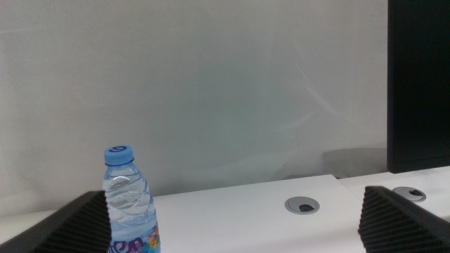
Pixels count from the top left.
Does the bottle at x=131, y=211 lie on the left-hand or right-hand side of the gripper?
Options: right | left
left

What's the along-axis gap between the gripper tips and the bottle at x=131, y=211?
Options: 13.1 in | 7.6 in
7.6 in

